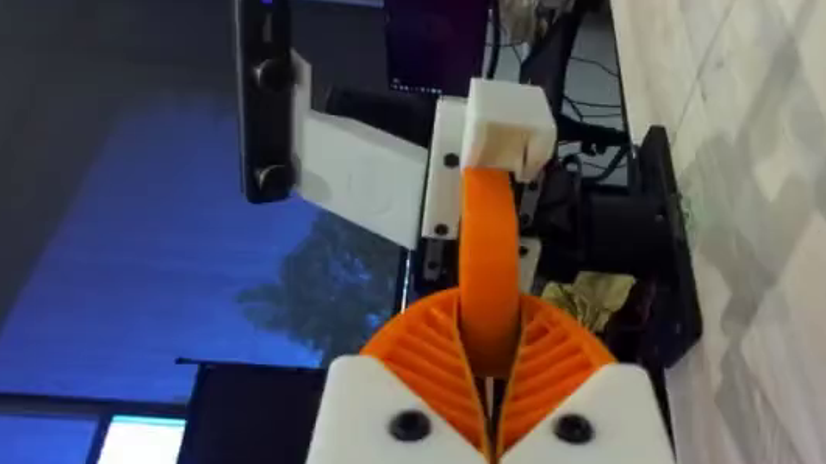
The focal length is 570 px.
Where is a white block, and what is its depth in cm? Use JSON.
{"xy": [506, 122], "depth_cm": 21.8}
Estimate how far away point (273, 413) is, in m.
1.824
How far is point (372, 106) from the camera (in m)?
0.364
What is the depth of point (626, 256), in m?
0.435
